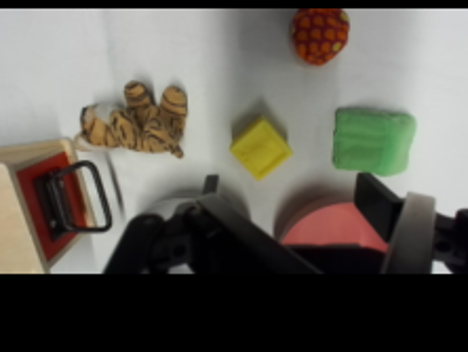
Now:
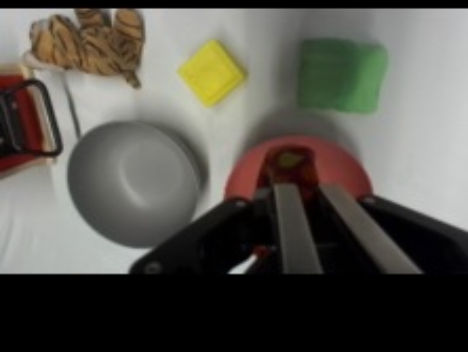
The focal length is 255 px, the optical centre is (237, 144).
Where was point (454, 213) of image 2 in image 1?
out of view
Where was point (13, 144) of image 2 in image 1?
[64, 224]
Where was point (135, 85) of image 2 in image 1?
[179, 155]
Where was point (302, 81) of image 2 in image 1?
[339, 147]
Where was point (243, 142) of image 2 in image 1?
[283, 201]
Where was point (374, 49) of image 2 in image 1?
[406, 122]
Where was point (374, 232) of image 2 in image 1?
on the gripper
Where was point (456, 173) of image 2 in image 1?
out of view
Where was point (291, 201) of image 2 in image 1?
on the gripper
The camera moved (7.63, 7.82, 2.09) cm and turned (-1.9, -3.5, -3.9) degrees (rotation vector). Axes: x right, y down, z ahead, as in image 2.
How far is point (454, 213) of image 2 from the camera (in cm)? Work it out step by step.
Same point in image 1: out of view, so can't triangulate
Depth by eye ≈ 33.4 cm
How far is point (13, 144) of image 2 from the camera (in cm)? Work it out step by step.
Same point in image 1: (64, 224)
Lens distortion: small
With the camera's turn undone = (64, 224) rotated by (1.9, 3.5, 3.9) degrees = (83, 201)
Shift in x = 83 − 13 = 70 px
Pixels from centre = 83 − 237 = -154 px
Depth = (focal length × move right − pixels from centre × move ahead) / shift = (255 × 7.63 − (-154) × 2.09) / 70 = (1945.65 − (-321.86)) / 70 = 2267.51 / 70 = 32.4 cm
